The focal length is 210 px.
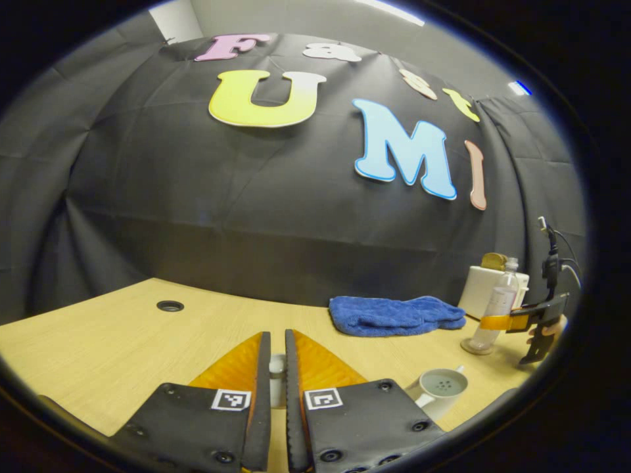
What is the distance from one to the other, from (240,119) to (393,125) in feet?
1.483

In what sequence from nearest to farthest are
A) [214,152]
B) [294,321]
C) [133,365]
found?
[133,365]
[294,321]
[214,152]

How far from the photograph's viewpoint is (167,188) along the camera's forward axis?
421 millimetres

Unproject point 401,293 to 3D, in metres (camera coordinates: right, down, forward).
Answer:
(0.263, 0.184, 0.567)

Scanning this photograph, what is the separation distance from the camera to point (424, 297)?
0.553 m

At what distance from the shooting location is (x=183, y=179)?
1.410 ft

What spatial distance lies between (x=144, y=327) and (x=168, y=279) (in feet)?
0.872

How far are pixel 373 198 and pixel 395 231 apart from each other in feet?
0.382

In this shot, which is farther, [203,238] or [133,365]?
[203,238]

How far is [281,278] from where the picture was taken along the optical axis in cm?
49.9

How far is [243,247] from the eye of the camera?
1.559ft

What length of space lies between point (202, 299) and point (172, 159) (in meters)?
0.414

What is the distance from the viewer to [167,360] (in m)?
0.167

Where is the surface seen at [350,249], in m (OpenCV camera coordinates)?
(0.090, 0.036, 0.525)

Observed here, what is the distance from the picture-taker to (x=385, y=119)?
53.7 centimetres

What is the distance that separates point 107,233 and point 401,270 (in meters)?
0.868

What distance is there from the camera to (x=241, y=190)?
1.527 ft

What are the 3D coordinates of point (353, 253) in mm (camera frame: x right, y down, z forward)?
(97, 47, 527)

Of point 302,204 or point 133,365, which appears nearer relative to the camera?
point 133,365

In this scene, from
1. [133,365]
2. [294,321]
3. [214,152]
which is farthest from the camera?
[214,152]

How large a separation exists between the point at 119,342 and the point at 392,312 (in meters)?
0.524

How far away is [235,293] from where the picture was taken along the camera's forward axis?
48.3 centimetres
